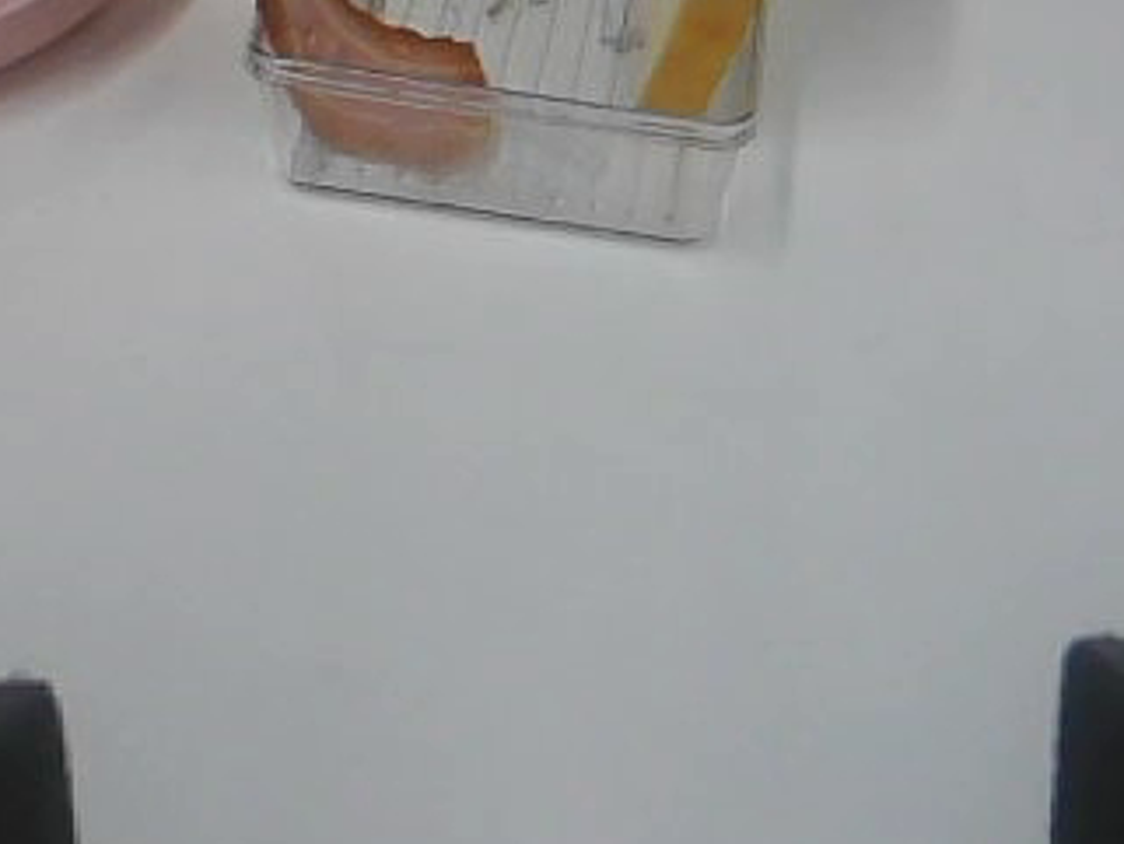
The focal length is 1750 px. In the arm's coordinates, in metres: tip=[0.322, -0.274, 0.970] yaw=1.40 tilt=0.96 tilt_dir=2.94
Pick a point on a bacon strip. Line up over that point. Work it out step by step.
Bacon strip: at (309, 19)
Spot straight below the gripper: below the picture
Error right in the picture ≈ -0.042 m
Error up in the picture ≈ 0.279 m
Picture right, in the arm's axes = (cos(yaw), sin(yaw)) = (cos(1.40), sin(1.40)) = (0.170, 0.985)
Picture up, in the arm's axes = (-sin(yaw), cos(yaw)) = (-0.985, 0.170)
Move = error right × picture right + error up × picture up = -0.042 × (0.170, 0.985) + 0.279 × (-0.985, 0.170) = (-0.282, 0.006) m
New position = tip + move = (0.322, -0.274) + (-0.282, 0.006) = (0.040, -0.268) m
Length of the move = √((-0.282)² + 0.006²) = 0.282 m
Lined up before moving (within 0.02 m)? 0.282 ≥ 0.02, so no
